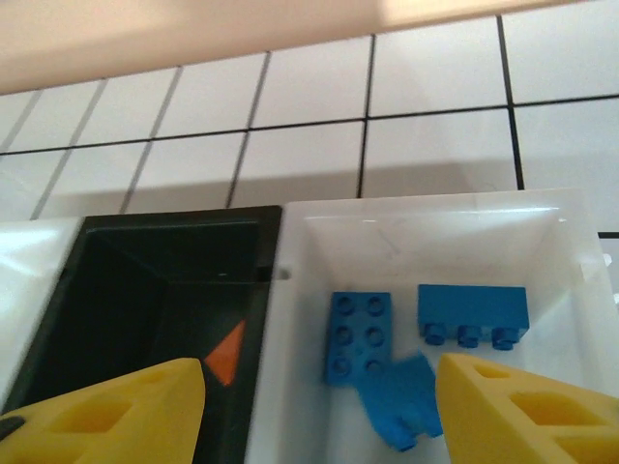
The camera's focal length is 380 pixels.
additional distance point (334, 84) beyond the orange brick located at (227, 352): 12.0 centimetres
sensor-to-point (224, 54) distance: 38.5 centimetres
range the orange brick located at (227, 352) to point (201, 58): 32.0 centimetres
